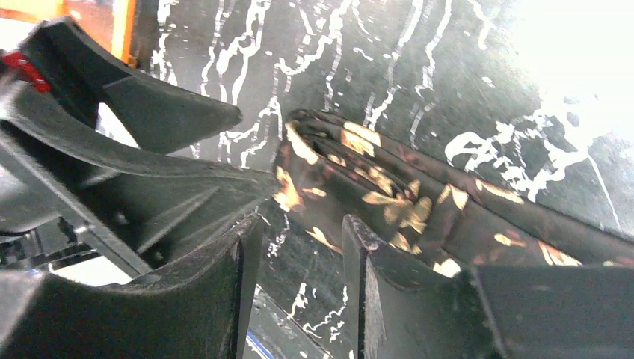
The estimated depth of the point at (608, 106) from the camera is 5.6 inches.
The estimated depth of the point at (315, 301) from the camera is 10.8 inches.
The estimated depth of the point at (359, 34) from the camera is 8.1 inches.
